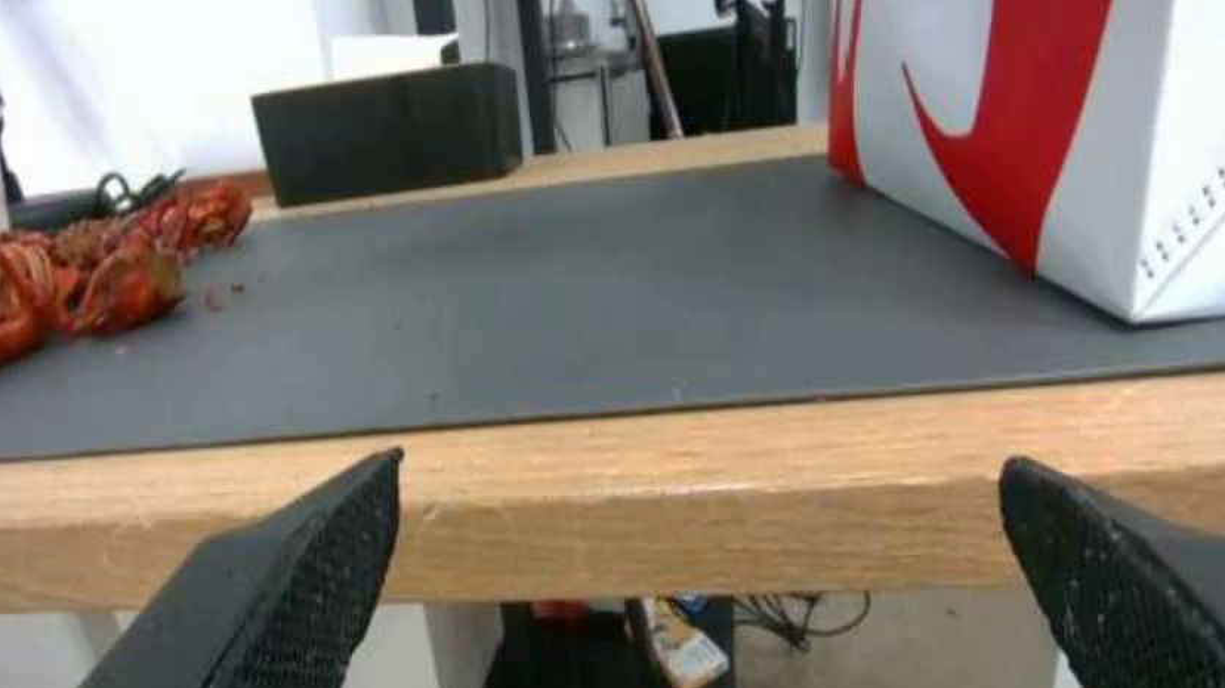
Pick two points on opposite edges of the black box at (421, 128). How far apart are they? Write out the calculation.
Actual size ≈ 23.7 cm
Edges: (264, 152), (519, 114)
Size in pixels = √((519 − 264)² + (152 − 114)²) = 258 px
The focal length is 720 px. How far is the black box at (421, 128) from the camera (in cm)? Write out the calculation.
Distance from the camera = focal length × actual size ÷ size in pixels = 720 × 23.7 ÷ 258 = 66.1 cm
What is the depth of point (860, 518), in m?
0.15
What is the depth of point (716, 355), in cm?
21.0
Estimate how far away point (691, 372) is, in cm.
20.2
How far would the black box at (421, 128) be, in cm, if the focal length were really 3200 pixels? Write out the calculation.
Distance from the camera = focal length × actual size ÷ size in pixels = 3200 × 23.7 ÷ 258 = 294.0 cm
